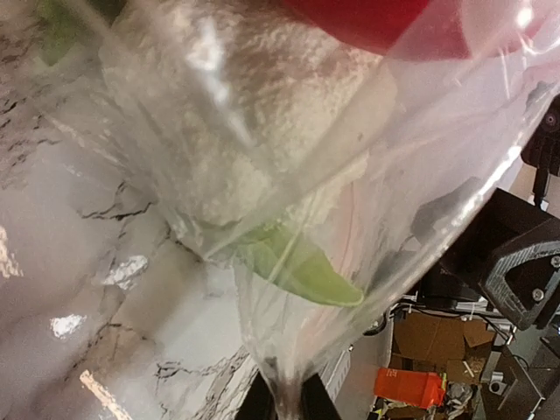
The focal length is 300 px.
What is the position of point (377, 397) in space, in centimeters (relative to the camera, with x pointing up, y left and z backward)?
(-49.6, -25.2, -67.7)

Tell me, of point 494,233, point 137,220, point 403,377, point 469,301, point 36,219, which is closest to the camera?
point 36,219

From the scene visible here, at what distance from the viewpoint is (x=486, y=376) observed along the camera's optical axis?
0.575 meters

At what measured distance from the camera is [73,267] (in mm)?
75

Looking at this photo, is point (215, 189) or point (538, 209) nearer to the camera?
point (215, 189)

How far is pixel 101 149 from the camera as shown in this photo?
0.268 feet

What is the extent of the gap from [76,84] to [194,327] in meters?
0.108

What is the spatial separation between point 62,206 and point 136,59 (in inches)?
2.05

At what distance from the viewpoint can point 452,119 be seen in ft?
0.498

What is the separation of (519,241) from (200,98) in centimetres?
14.6

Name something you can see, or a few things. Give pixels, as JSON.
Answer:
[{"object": "cabbage", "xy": [254, 132]}]

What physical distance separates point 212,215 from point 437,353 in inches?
106.73

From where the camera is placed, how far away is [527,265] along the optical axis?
0.124m

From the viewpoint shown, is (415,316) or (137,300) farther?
(415,316)

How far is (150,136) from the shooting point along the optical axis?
0.305 ft

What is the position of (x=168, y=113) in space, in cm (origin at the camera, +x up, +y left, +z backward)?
(3.5, 4.0, -9.3)

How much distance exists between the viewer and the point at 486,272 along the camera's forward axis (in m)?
0.100

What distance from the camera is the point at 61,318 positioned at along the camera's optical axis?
0.230ft
